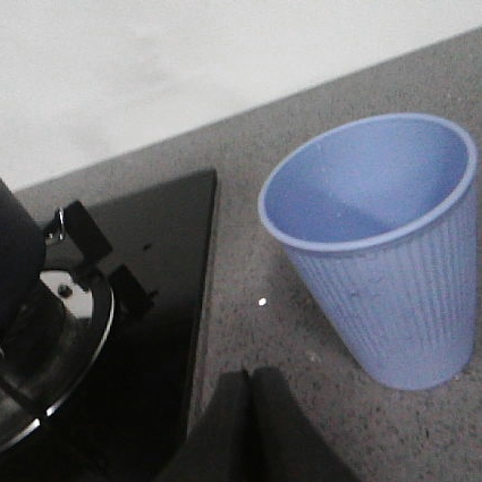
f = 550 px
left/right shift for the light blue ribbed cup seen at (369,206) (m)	right by 0.053
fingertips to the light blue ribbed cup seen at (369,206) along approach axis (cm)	14.9
